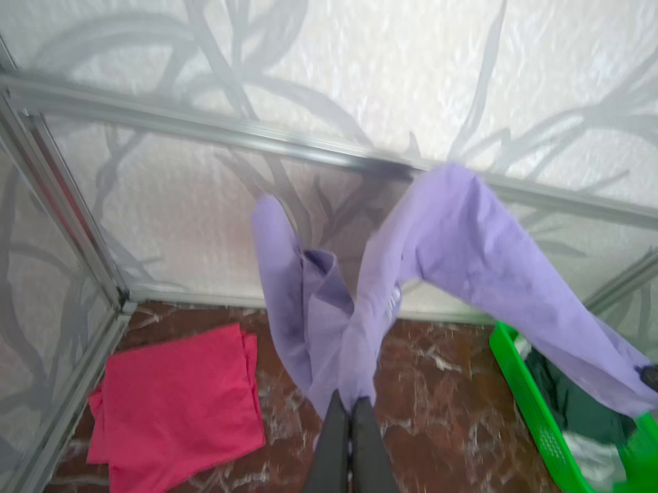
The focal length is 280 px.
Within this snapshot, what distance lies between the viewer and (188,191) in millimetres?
475

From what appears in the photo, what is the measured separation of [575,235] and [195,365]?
813 mm

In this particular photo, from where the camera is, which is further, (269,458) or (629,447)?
(629,447)

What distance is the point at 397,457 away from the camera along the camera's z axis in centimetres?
50.0

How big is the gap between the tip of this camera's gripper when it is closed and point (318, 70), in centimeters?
36.7

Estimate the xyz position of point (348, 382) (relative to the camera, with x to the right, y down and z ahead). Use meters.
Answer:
(0.007, 0.040, 0.088)

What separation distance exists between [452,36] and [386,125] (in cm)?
12.5

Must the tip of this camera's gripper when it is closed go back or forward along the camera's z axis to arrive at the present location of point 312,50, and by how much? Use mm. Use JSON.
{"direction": "forward", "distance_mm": 243}

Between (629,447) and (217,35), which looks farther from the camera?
(629,447)

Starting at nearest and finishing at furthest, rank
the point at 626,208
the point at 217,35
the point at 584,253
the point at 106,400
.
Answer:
the point at 217,35 < the point at 106,400 < the point at 626,208 < the point at 584,253

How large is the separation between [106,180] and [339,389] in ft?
1.72

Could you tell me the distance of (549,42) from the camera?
32.5cm

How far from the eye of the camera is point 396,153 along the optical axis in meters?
0.43

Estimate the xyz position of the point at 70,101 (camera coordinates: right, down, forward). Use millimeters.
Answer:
(-315, -167, 365)

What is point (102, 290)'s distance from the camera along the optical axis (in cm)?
59.8

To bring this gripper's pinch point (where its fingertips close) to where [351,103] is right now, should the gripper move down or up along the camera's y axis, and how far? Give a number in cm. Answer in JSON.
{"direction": "up", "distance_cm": 23.6}

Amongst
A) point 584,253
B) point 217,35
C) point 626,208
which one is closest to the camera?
point 217,35

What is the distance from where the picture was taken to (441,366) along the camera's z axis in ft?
2.06

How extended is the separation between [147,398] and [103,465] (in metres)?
0.09

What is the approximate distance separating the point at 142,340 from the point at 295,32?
56.5 centimetres

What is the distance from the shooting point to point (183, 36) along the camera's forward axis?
1.083ft

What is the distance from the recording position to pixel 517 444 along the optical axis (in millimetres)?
543

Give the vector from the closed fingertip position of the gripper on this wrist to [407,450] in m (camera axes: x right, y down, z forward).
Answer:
(0.142, 0.308, 0.414)

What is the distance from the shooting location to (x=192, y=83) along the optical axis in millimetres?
364

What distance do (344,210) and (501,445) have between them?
55.0 cm

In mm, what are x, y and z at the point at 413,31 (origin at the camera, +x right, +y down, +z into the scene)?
(102, -241, 322)

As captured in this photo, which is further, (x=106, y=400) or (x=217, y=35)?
(x=106, y=400)
